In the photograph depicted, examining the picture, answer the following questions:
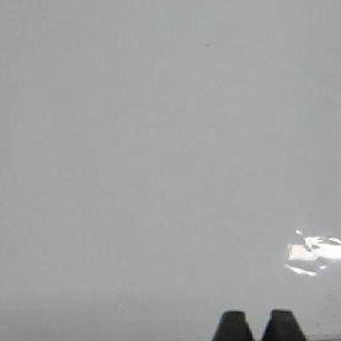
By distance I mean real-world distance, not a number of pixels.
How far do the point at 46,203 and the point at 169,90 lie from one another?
0.073m

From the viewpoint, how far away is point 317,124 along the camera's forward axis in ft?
0.871

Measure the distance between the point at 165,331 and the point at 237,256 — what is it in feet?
0.143

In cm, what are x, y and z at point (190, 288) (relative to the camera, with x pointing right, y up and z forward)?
(0.8, -5.1, 26.1)

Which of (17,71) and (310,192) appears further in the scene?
(17,71)

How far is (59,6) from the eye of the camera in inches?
11.45

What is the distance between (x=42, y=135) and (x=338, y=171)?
132 mm

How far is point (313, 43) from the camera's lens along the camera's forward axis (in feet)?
0.894

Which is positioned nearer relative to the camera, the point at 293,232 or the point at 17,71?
the point at 293,232

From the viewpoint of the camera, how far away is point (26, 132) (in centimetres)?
28.1

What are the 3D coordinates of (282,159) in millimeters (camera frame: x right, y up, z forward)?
(49, 5, 265)

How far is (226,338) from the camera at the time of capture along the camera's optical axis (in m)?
0.098

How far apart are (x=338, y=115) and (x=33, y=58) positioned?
0.140 meters

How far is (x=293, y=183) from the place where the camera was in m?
0.263

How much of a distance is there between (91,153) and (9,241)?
0.168ft

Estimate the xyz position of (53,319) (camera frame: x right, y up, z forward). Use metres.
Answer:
(-0.049, -0.063, 0.265)

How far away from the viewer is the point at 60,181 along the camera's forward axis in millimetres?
275

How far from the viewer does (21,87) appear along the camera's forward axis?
0.936ft

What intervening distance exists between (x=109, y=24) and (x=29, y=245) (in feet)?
0.346

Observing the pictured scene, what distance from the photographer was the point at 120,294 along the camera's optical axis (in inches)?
10.39
